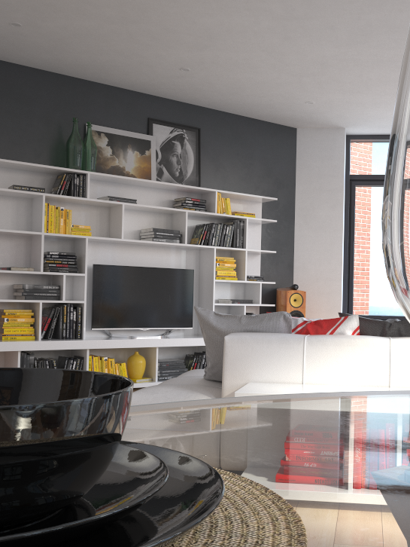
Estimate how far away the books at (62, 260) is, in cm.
615.9
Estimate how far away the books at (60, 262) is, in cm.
615.6
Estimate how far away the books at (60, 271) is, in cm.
615.1
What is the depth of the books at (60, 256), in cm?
617.8
